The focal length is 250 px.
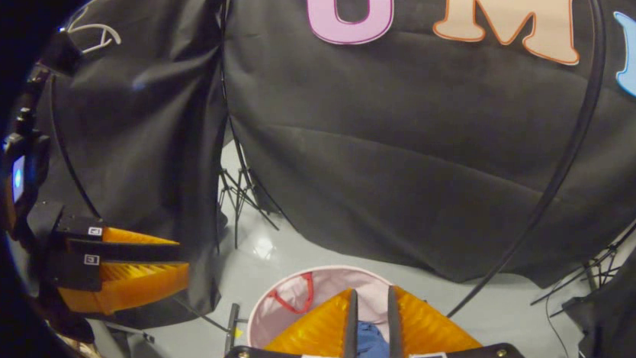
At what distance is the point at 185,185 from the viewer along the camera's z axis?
80.4 centimetres

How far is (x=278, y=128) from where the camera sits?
0.78 metres

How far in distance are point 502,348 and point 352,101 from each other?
2.103 feet

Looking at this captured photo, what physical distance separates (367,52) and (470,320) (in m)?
1.18

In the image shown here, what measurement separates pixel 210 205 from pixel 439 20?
1.04 meters

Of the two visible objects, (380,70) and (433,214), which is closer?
(380,70)

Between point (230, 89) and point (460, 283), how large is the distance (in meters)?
1.30

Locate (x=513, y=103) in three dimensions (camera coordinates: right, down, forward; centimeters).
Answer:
(42.2, -20.6, 38.3)

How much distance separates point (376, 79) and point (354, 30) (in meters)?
0.17

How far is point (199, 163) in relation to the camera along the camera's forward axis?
0.83 meters

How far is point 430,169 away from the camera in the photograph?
58.9 cm

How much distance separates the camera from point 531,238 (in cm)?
51.8

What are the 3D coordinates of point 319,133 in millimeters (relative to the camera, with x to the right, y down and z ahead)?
(3, -154, 710)

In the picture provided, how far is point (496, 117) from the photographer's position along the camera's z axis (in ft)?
1.39

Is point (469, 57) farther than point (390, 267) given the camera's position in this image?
No

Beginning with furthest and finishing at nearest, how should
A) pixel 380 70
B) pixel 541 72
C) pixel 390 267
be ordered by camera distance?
pixel 390 267, pixel 380 70, pixel 541 72

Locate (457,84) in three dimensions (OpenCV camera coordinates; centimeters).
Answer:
(30.2, -25.2, 44.0)

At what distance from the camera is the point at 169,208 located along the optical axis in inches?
29.93

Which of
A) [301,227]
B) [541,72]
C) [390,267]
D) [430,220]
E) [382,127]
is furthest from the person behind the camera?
[301,227]

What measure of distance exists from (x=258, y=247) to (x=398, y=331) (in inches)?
44.99

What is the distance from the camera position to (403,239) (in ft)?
2.58

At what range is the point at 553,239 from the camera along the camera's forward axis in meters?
0.47

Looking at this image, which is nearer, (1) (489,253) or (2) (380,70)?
(2) (380,70)
